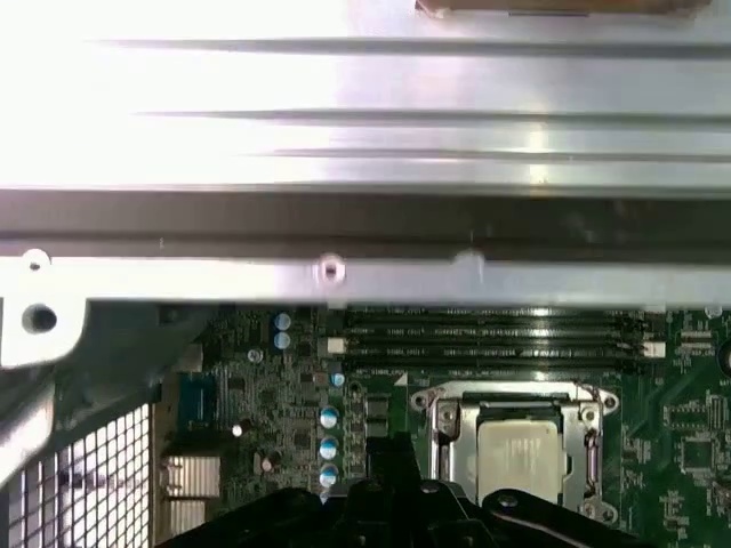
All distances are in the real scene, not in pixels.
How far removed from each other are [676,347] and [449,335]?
0.375 feet

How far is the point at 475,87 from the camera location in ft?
0.815

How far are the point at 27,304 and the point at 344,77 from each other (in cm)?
21.1

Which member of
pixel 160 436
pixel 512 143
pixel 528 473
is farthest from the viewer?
pixel 512 143

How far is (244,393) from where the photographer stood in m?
0.223

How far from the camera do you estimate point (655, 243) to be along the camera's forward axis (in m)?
0.074

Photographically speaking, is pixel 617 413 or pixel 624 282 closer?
pixel 624 282

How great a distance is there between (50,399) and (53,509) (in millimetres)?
60

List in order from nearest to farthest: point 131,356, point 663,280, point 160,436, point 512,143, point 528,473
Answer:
point 663,280, point 131,356, point 160,436, point 528,473, point 512,143

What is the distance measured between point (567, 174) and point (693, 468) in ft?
0.537

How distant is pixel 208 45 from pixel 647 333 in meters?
0.268

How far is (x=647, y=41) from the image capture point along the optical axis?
0.812ft

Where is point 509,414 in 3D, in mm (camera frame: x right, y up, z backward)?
(71, -65, -217)

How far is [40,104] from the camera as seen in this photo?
0.241 metres

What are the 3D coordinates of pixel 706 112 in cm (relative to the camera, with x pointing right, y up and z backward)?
(19.1, 9.3, -25.0)

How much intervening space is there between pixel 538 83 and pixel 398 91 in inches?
3.06

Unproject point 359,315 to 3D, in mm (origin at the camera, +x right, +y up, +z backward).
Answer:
(-2, -18, -221)

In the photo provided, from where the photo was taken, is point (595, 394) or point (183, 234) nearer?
point (183, 234)

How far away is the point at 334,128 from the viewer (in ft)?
0.818

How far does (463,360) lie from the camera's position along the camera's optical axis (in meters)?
0.222

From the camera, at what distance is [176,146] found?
9.77 inches

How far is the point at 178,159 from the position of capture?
0.249 meters

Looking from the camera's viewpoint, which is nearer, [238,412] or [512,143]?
[238,412]
